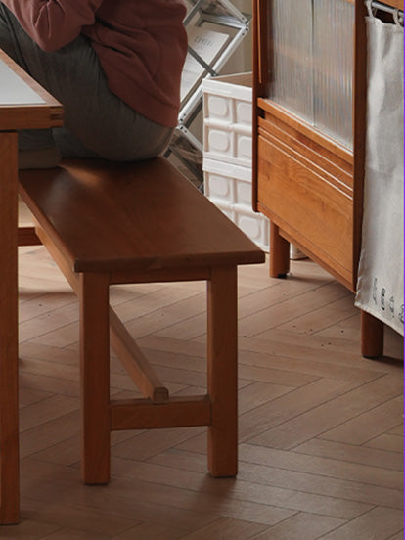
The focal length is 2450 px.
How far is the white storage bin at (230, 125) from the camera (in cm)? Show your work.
Edge pixels: (231, 74), (230, 163)
Actual size ≈ 25.0 cm
Apparent size = √((231 − 230)² + (163 − 74)²) = 89 px
Depth = focal length × actual size ÷ apparent size = 2450 × 25.0 ÷ 89 = 688.2 cm
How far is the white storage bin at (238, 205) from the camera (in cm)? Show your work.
Edge pixels: (204, 158), (268, 252)
Actual size ≈ 32.3 cm
Apparent size = √((268 − 204)² + (252 − 158)²) = 114 px
Depth = focal length × actual size ÷ apparent size = 2450 × 32.3 ÷ 114 = 694.2 cm
